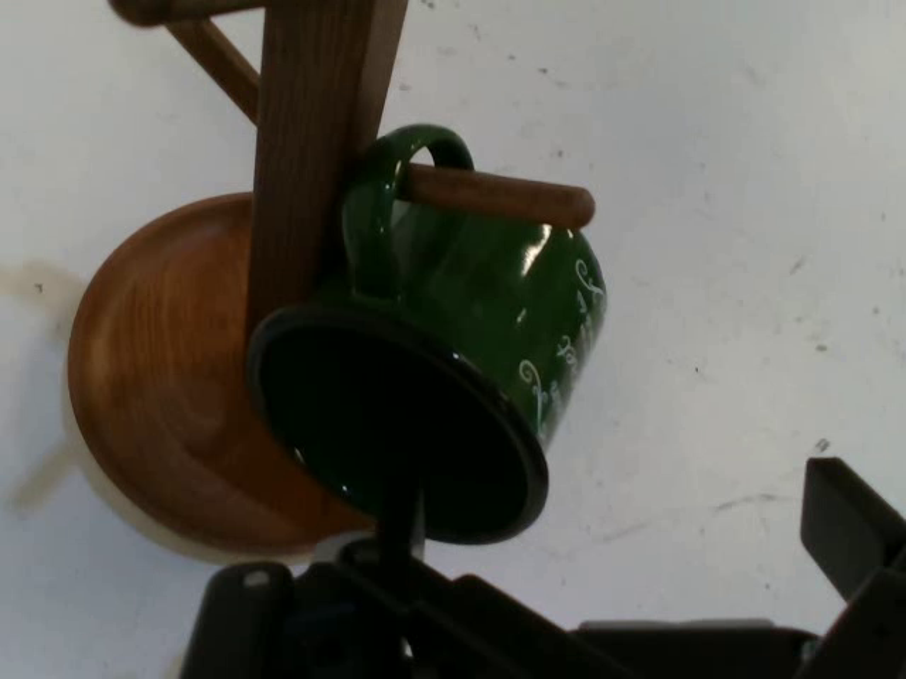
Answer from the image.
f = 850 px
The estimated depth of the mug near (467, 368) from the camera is 203 mm.
